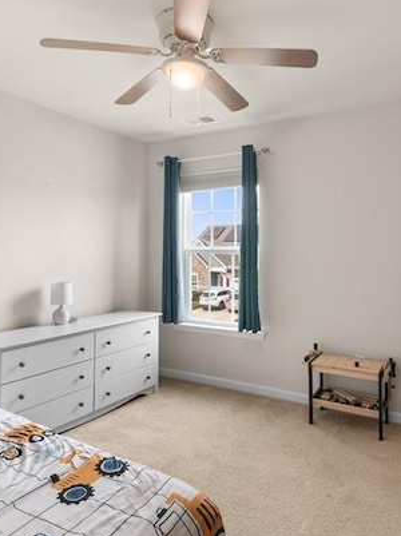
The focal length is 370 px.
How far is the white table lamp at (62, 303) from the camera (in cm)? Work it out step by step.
Edge pixels: (61, 282), (61, 325)
Real size ≈ 36.9 cm
Apparent size = 325 - 282 = 43 px
Depth = focal length · real size / apparent size = 370 · 36.9 / 43 = 317.5 cm
